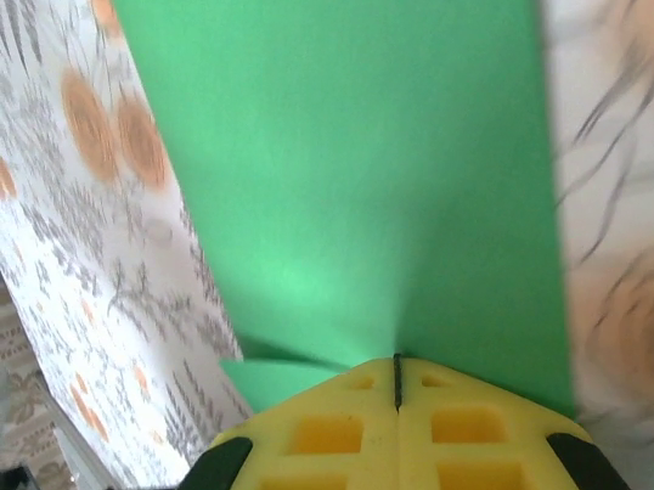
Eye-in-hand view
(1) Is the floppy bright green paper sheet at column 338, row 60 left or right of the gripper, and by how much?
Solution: left 0.010m
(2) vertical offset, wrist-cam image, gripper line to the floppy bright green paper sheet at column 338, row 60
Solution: up 0.059m
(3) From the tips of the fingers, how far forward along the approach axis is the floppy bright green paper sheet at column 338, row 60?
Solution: approx. 0.011m
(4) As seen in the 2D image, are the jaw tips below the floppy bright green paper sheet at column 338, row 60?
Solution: yes
